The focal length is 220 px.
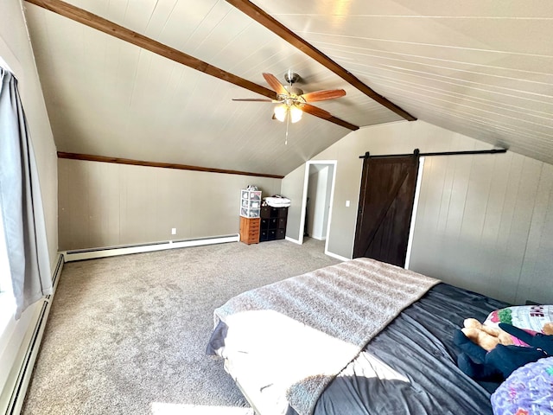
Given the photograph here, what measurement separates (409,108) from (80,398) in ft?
14.3

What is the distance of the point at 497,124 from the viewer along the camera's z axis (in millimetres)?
2090

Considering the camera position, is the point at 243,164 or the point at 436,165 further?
the point at 243,164

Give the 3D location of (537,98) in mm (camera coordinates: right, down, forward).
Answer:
(1435, -602, 1232)

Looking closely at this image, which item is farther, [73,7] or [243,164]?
[243,164]

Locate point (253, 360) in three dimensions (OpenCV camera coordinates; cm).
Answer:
(-13, 85, 125)

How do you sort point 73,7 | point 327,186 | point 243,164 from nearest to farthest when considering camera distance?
point 73,7 → point 243,164 → point 327,186

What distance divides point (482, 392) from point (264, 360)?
101 centimetres

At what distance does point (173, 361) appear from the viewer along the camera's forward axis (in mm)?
1826

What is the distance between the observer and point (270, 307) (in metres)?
1.57

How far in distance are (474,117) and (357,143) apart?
7.82 ft

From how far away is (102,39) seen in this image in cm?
206

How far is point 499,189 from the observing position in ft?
9.52

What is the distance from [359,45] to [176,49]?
1.81 meters

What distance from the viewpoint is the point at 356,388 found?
3.29 feet

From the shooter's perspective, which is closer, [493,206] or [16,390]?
[16,390]

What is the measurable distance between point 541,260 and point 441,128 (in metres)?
2.08

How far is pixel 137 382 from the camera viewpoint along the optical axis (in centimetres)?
162

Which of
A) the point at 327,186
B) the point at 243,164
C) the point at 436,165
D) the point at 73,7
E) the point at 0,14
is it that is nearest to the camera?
the point at 0,14

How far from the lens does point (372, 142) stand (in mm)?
4234

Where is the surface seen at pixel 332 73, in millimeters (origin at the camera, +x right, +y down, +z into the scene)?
(628, -1513, 2520)

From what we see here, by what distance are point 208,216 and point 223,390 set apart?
388 cm

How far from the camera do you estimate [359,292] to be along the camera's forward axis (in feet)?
6.26
